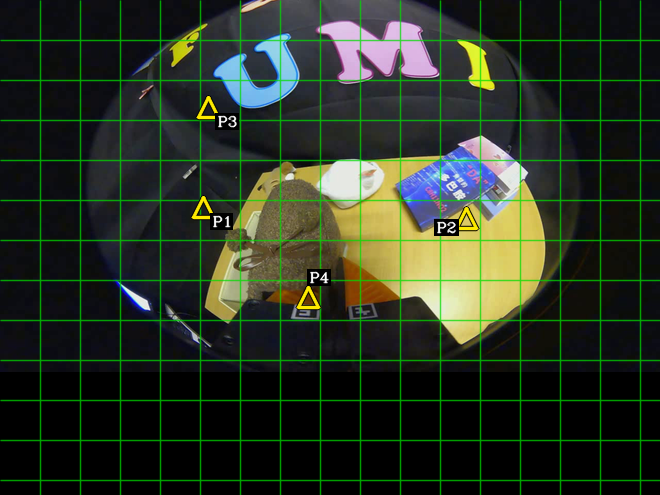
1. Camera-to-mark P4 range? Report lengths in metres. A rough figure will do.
0.09
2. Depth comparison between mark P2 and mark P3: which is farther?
mark P3
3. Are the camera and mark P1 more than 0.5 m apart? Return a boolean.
True
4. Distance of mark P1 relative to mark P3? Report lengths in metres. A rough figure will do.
0.63
